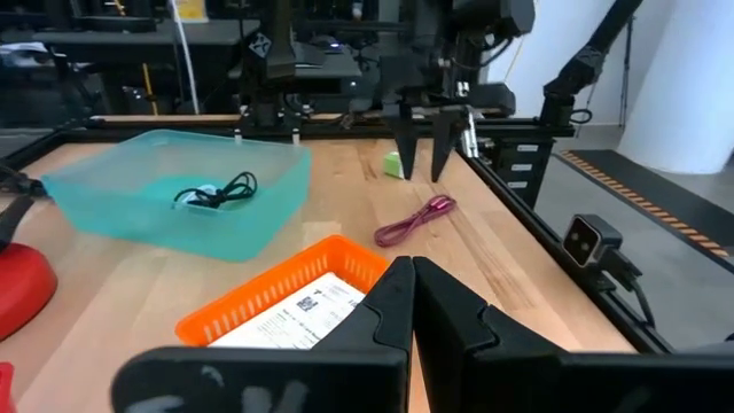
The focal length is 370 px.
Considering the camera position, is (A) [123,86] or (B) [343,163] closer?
(B) [343,163]

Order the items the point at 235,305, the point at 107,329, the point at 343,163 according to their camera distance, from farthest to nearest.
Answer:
the point at 343,163
the point at 107,329
the point at 235,305

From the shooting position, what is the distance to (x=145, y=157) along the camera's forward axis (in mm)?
527

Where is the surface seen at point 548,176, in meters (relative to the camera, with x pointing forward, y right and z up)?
(2.695, 1.301, 0.249)

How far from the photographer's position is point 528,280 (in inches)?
15.32

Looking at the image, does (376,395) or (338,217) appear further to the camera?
(338,217)

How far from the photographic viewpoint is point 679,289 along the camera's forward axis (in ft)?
5.432

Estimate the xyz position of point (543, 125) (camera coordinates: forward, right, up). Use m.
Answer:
(0.803, 0.375, 0.184)

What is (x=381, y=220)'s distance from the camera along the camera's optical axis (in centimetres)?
48.1

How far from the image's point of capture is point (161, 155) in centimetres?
54.9

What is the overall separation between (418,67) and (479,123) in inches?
18.44

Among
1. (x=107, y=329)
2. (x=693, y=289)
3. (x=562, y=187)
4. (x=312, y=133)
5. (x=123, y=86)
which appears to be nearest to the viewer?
(x=107, y=329)

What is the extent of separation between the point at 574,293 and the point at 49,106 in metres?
3.776

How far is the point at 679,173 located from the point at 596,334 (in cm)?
338.7

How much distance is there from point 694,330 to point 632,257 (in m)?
0.477

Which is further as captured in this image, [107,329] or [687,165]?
[687,165]

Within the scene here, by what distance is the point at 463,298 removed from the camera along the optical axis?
0.076 metres

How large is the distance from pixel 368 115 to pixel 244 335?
29.7 centimetres

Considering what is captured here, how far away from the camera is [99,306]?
32.8cm

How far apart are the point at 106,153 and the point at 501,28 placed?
496mm

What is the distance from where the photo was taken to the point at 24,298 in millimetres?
307

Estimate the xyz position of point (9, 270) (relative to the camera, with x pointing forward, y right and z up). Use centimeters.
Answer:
(32.5, -31.9, -5.3)

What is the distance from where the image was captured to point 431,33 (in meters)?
0.415
